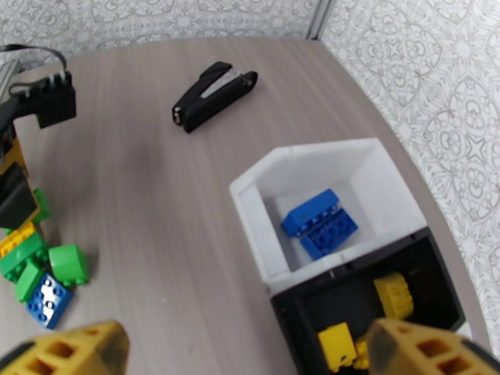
Along the gripper's pointing direction, how far is the fingertip plane from the white bin near (391, 180) (centimetres)? Number only. 21.8
The black bin near (435, 263) left of the gripper? (Y/N) N
From the wrist camera, does the white bin near (391, 180) show up left or right of the gripper? right
Looking at this photo, what's the depth of the black bin near (435, 263) (centimetres)? Number only. 24.9
